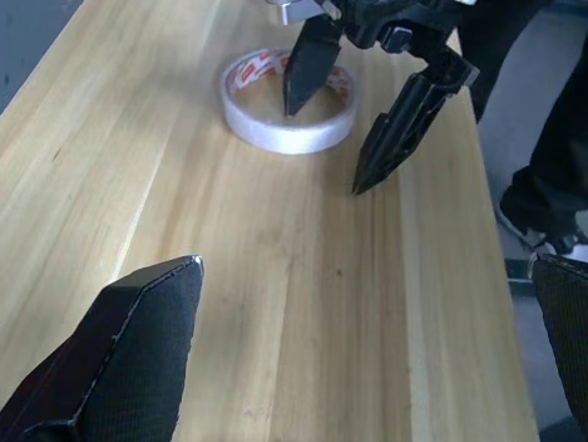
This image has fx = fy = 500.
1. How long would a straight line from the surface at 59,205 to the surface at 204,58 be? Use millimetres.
around 145 mm
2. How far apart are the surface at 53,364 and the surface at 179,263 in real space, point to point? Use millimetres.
around 34 mm
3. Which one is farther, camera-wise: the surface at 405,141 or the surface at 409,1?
the surface at 405,141
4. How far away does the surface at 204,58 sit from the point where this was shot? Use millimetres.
around 335 mm
